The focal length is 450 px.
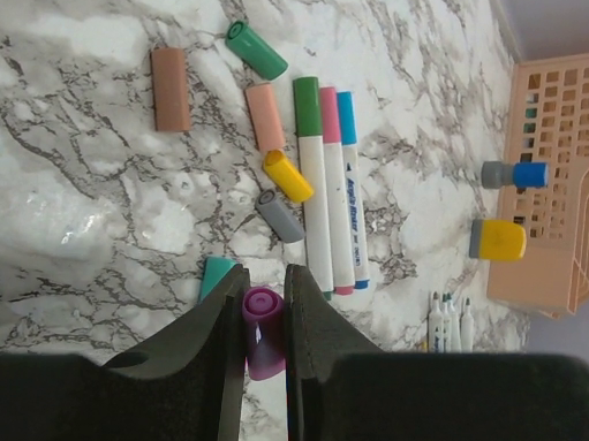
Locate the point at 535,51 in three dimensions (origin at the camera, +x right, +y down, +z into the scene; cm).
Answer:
(34.5, -24.3, 64.4)

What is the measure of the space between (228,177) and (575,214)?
483 mm

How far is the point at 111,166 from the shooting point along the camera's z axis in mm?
157

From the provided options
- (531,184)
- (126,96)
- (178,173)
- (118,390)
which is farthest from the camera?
(531,184)

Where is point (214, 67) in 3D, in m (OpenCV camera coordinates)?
(-0.034, -0.066, 0.192)

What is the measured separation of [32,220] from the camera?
0.14 metres

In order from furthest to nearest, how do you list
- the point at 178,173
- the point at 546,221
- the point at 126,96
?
the point at 546,221
the point at 178,173
the point at 126,96

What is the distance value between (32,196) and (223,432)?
100 mm

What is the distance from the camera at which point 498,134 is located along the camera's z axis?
0.56m

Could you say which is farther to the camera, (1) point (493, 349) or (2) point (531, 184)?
(1) point (493, 349)

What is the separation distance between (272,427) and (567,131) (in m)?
0.52

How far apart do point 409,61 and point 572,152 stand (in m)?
0.32

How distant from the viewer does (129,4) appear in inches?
6.25

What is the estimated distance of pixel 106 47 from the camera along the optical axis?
0.502 ft

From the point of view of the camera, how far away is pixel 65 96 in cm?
14.3

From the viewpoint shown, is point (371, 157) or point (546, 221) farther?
point (546, 221)

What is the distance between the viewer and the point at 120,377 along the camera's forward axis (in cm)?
4.1

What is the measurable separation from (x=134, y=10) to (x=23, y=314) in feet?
0.36

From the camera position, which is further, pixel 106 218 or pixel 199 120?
pixel 199 120

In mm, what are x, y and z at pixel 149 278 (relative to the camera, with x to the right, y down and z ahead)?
(-56, 22, 173)

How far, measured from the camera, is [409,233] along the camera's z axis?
36.3 cm

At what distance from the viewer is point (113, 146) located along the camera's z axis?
0.517 feet

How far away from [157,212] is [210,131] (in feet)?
0.14
